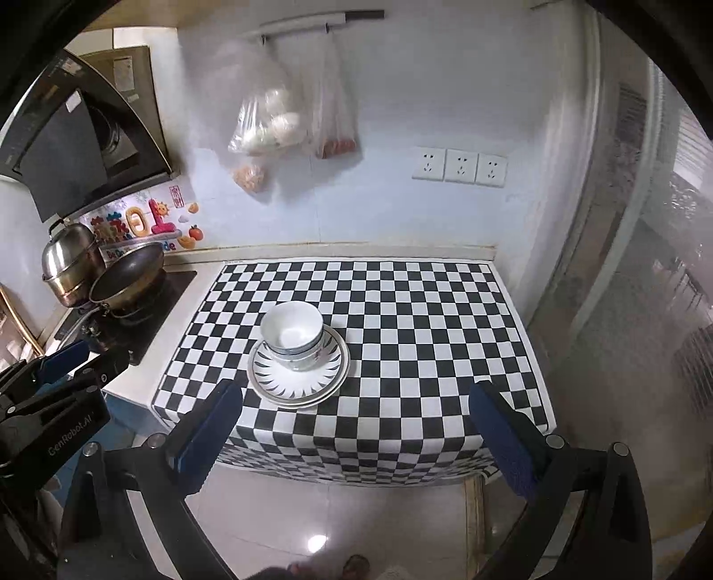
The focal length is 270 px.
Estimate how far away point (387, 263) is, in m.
0.743
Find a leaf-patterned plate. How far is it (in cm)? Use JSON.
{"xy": [290, 389], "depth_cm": 44.8}
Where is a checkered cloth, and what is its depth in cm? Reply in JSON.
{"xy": [424, 329], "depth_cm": 56.4}
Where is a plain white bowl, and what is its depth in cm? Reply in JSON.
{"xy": [290, 327], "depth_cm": 44.4}
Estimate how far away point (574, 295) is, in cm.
49.6
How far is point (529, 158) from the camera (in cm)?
52.8
